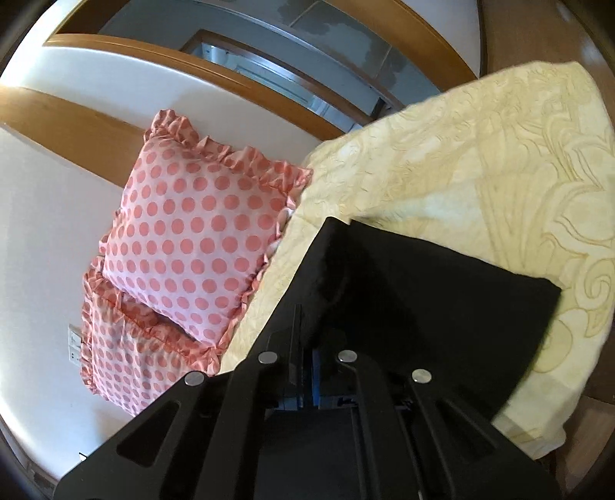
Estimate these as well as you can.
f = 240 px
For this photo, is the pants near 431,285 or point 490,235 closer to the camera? point 490,235
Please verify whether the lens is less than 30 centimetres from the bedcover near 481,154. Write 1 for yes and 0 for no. 1
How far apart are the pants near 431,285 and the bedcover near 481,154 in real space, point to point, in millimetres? 90 millimetres
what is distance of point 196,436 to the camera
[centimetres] 4.6 centimetres
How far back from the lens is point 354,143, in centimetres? 28.1 centimetres
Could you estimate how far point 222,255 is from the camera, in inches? 15.7 inches
